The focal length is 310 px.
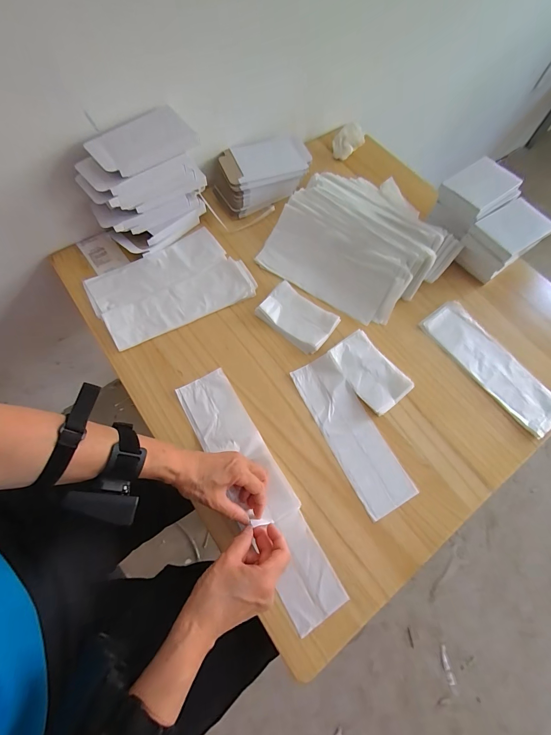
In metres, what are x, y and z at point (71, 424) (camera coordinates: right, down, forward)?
(-0.198, 0.055, 0.300)

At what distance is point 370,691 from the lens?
0.71 metres

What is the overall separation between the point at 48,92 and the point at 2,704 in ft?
2.30

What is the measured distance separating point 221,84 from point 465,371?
57.7 cm

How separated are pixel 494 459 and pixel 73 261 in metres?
0.78

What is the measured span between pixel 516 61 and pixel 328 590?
1.48 m

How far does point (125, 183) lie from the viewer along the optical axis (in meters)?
0.47

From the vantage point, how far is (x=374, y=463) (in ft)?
1.50

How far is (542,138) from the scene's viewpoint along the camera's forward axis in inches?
52.85

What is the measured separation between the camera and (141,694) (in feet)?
0.82

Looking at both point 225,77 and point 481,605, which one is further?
point 481,605

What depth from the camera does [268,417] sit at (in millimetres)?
478

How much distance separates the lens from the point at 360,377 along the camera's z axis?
0.50 metres

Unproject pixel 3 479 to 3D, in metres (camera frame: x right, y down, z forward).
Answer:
(-0.239, 0.099, 0.272)

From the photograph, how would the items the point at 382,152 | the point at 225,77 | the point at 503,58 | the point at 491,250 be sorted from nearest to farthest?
the point at 225,77, the point at 491,250, the point at 382,152, the point at 503,58

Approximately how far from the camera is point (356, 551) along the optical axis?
1.345 feet

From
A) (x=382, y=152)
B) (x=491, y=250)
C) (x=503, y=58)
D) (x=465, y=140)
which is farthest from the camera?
(x=465, y=140)

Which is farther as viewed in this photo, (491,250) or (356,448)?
(491,250)

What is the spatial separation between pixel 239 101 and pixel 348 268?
12.45 inches

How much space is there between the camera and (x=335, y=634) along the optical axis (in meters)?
0.37

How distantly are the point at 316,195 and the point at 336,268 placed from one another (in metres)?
0.15

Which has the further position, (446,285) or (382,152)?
(382,152)

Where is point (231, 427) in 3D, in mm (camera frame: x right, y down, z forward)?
(-66, 89, 462)
